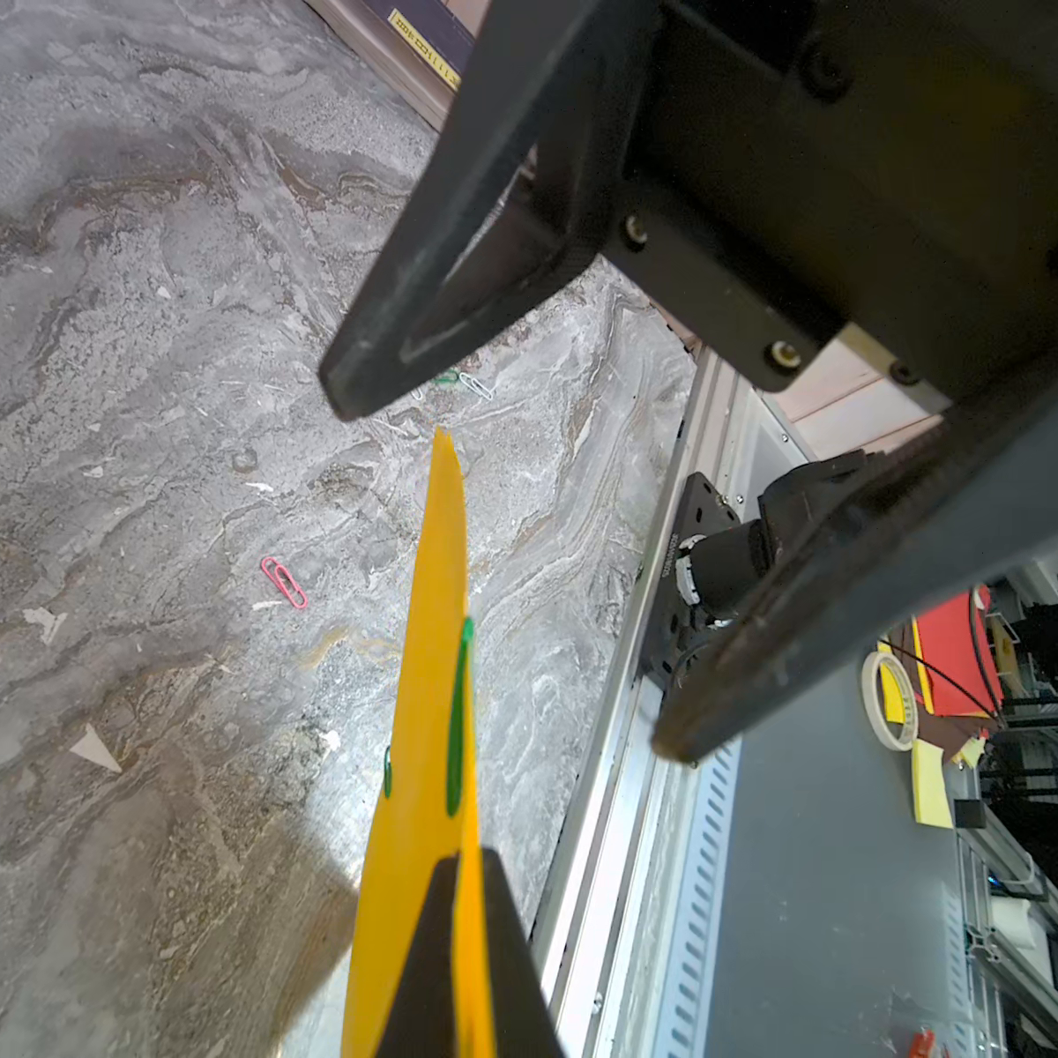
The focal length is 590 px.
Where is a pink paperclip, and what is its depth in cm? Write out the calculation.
Pixel: (285, 583)
Edge pixels: (265, 558), (306, 607)
Size in pixels = sqrt((306 - 265)^2 + (607 - 558)^2) = 64 px
Real size: about 2.9 cm
Distance = focal length * real size / size in pixels = 590 * 2.9 / 64 = 26.7 cm
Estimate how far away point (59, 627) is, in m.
0.22
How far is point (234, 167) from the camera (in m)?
0.33
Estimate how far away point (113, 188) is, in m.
0.28
